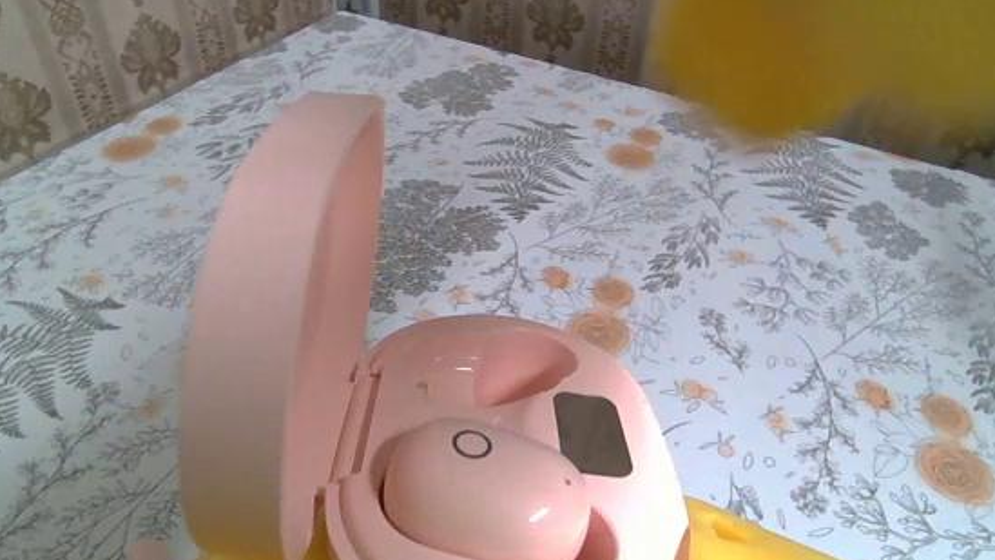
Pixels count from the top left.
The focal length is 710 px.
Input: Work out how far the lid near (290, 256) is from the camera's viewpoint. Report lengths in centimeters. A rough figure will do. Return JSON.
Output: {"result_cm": 5}
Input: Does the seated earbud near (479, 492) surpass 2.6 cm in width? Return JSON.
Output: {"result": false}
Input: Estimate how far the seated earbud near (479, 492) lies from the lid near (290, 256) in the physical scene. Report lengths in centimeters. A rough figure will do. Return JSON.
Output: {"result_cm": 3}
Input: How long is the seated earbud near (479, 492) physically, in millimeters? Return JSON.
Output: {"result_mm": 21}
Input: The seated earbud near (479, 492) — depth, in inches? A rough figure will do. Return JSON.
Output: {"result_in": 3}
